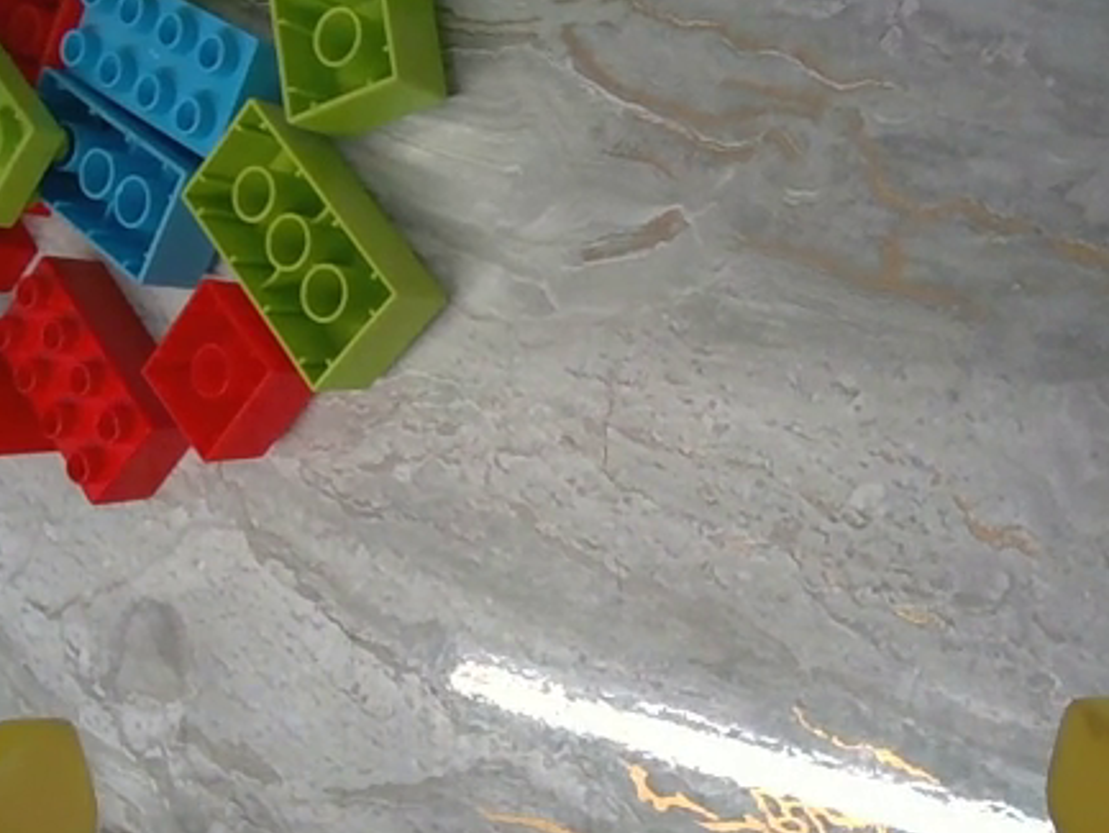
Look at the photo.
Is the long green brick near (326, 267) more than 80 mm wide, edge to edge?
No
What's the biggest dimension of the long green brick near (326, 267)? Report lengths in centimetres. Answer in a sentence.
Tip to tip, the long green brick near (326, 267) measures about 6.7 cm.
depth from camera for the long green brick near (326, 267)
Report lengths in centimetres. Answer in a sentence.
The estimated depth of the long green brick near (326, 267) from the camera is 21.9 cm.
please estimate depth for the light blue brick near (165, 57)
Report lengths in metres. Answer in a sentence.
The light blue brick near (165, 57) appears at a camera distance of 0.246 m.
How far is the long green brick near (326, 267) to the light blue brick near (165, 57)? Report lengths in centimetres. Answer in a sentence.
Going straight from the long green brick near (326, 267) to the light blue brick near (165, 57) covers 7.7 cm.
